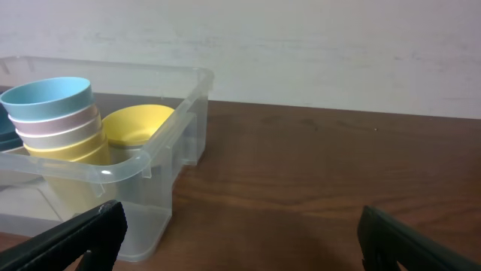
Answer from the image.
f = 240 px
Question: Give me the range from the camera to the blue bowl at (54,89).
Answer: 260 mm

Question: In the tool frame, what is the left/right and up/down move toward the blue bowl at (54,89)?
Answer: left by 199 mm, up by 7 mm

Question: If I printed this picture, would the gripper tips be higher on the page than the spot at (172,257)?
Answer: yes

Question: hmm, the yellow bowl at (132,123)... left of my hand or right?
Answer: left

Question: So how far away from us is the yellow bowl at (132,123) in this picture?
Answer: 389 mm

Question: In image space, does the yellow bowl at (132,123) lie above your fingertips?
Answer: yes

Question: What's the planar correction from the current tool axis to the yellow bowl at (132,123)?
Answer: left by 171 mm, down by 75 mm

